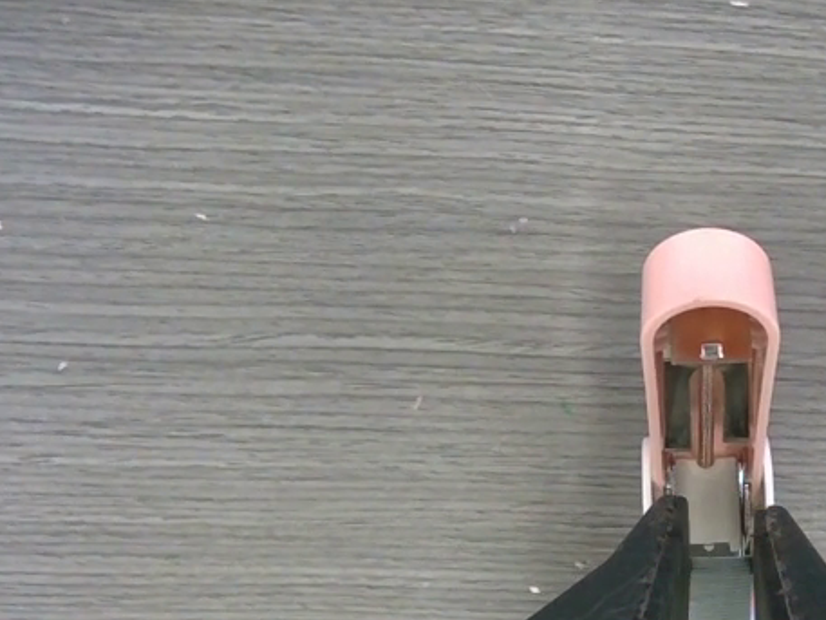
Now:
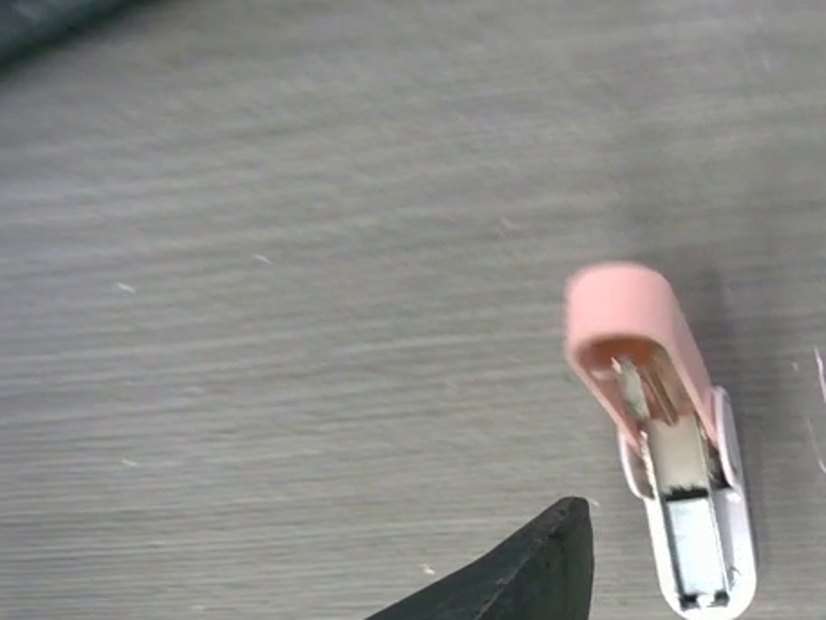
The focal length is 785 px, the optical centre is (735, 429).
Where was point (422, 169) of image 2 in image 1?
[430, 144]
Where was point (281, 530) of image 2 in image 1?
[141, 563]
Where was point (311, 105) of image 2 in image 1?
[308, 54]
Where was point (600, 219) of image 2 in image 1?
[635, 232]
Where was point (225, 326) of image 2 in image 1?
[128, 290]
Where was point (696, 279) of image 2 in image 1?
hidden
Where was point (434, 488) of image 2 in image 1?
[370, 527]
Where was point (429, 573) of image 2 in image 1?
out of view
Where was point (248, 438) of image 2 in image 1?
[125, 436]
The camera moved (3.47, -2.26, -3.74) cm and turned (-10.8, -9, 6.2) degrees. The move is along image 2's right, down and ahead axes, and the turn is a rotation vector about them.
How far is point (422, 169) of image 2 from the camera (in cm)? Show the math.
Match in image 1: (430, 144)
Lens distortion: small
With the camera's turn undone = (430, 144) rotated by (10.8, 9, -6.2) degrees = (508, 13)
Disparity in y = 13 - 169 = -156 px
Pixels from centre = 13 - 429 = -416 px
Depth = (focal length * move down - pixels from centre * move ahead) / disparity = (785 * (-2.26) - (-416) * (-3.74)) / (-156) = (-1774.1 - 1555.84) / (-156) = -3329.94 / (-156) = 21.3 cm
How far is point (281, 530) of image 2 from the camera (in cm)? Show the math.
Match in image 1: (141, 563)
Lens distortion: too large to triangulate
Depth by eye ≈ 23.6 cm
